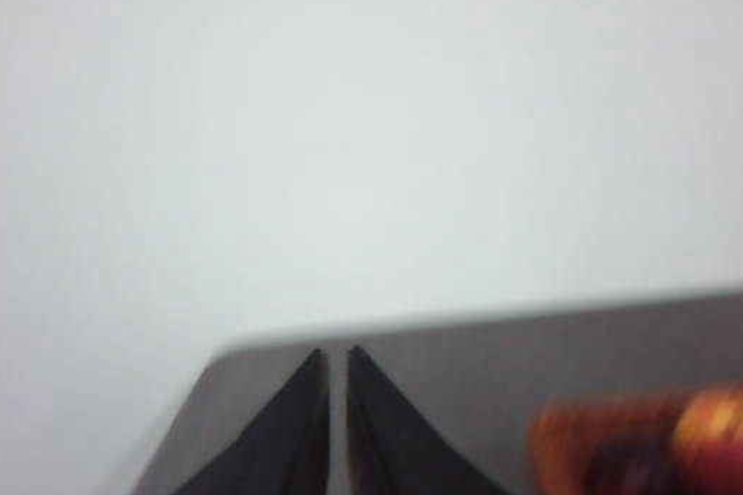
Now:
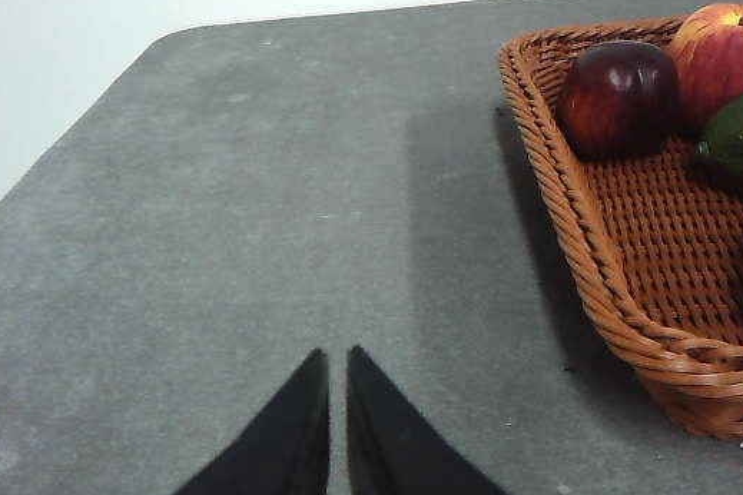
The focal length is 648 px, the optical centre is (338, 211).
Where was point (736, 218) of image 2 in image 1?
out of view
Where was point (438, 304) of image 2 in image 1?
out of view
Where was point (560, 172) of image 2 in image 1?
out of view
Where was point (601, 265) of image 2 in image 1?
out of view
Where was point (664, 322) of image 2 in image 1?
out of view
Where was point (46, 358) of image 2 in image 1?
out of view
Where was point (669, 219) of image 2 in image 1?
out of view
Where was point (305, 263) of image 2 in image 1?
out of view
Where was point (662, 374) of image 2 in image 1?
out of view
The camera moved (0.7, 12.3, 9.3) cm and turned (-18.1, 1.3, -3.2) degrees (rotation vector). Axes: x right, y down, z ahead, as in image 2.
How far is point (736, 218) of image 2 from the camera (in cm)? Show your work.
In image 1: out of view, so can't triangulate
Estimated depth ≈ 31.6 cm
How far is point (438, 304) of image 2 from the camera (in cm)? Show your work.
In image 1: out of view, so can't triangulate
Estimated depth ≈ 30.8 cm
